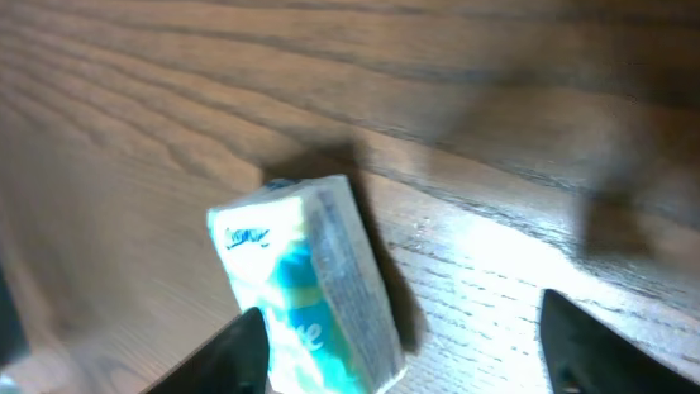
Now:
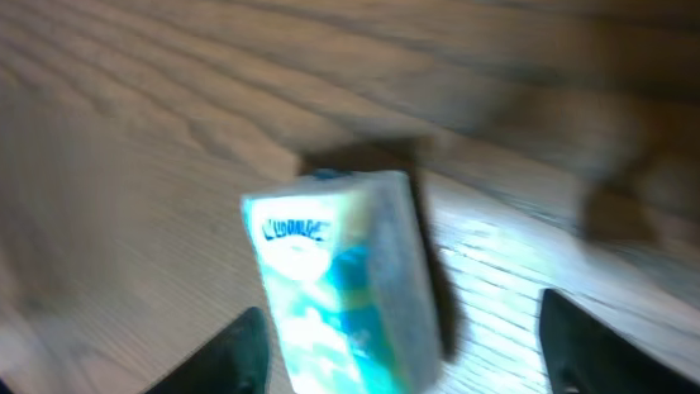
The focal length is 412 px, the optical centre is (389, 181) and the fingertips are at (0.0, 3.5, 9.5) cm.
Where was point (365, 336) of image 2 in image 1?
[316, 330]
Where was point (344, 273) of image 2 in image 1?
[290, 273]
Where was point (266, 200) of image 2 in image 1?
[224, 212]
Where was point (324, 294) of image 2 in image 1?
[275, 294]
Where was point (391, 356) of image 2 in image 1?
[345, 348]
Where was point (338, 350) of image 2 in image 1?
[295, 345]
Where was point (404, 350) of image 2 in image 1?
[357, 341]
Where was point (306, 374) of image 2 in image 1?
[277, 370]
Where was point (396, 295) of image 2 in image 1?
[345, 291]
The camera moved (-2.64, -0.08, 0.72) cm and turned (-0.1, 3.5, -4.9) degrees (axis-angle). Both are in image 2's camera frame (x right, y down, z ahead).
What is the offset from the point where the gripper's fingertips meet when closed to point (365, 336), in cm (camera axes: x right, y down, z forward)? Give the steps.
Same point in image 1: (316, 330)
Lens distortion: small
With the camera's turn undone = (316, 330) rotated by (0.1, -3.5, 4.9) degrees = (277, 323)
Disparity in x = 277 - 365 = -88 px
Pixels from centre = 277 - 389 = -112 px
Depth = (focal length × move right - pixels from centre × move ahead) / disparity = (412 × (-2.64) - (-112) × 0.72) / (-88) = (-1087.68 - (-80.64)) / (-88) = -1007.04 / (-88) = 11.4 cm
Right of the camera = (x - centre x) × depth / focal length = (365 - 389) × 11.4 / 412 = -0.7 cm
Down from the camera = (y - centre y) × depth / focal length = (336 - 181) × 11.4 / 412 = 4.3 cm
From the fingertips = (right, down, depth) - fingertips = (-0.7, 4.3, 11.4) - (0.0, 3.5, 9.5) = (-0.7, 0.8, 1.9) cm
Between the fingers? maybe
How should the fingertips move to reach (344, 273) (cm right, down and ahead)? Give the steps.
Same point in image 1: (290, 273)
Lens distortion: small
With the camera's turn undone = (290, 273) rotated by (0.1, -3.5, 4.9) degrees = (255, 264)
Disparity in x = 255 - 344 = -89 px
Pixels from centre = 255 - 389 = -134 px
Depth = (focal length × move right - pixels from centre × move ahead) / disparity = (412 × (-2.64) - (-134) × 0.72) / (-89) = (-1087.68 - (-96.48)) / (-89) = -991.2 / (-89) = 11.1 cm
Right of the camera = (x - centre x) × depth / focal length = (344 - 389) × 11.1 / 412 = -1.2 cm
Down from the camera = (y - centre y) × depth / focal length = (273 - 181) × 11.1 / 412 = 2.5 cm
From the fingertips = (right, down, depth) - fingertips = (-1.2, 2.5, 11.1) - (0.0, 3.5, 9.5) = (-1.2, -1.0, 1.6) cm
Between the fingers? no
